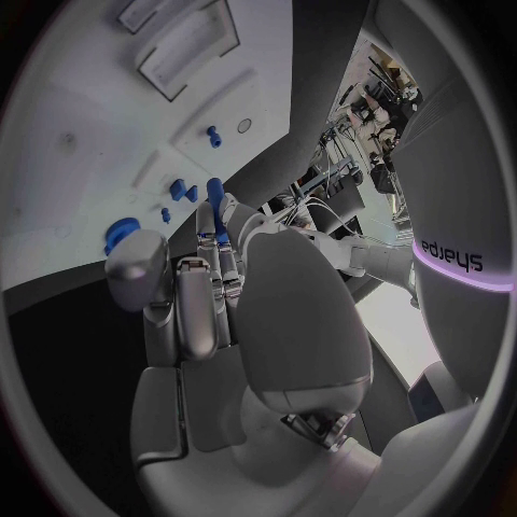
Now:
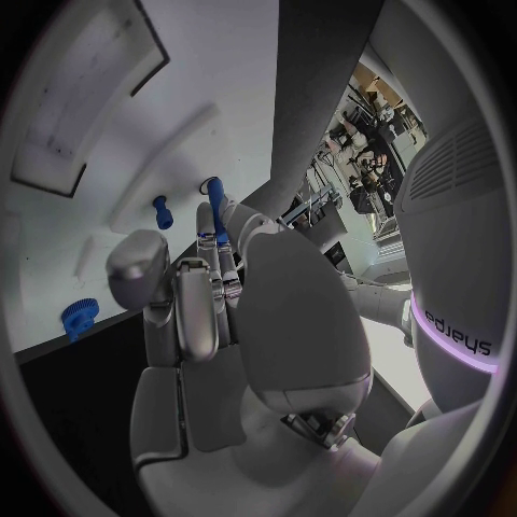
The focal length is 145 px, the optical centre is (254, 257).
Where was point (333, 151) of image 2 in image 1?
[354, 125]
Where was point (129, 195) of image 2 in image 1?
[193, 120]
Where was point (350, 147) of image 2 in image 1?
[372, 122]
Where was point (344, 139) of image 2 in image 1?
[365, 114]
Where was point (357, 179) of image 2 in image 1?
[378, 155]
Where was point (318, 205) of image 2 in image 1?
[336, 177]
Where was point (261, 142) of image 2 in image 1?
[282, 98]
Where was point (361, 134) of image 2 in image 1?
[383, 109]
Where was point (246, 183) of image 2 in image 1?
[270, 132]
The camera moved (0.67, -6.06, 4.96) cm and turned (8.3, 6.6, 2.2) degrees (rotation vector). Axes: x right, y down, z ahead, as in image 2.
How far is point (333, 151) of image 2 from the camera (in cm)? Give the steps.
Same point in image 1: (354, 125)
Lens distortion: too large to triangulate
Depth by eye ≈ 219.3 cm
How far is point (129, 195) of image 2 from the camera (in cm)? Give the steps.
Same point in image 1: (193, 120)
Lens distortion: too large to triangulate
Depth by eye ≈ 7.8 cm
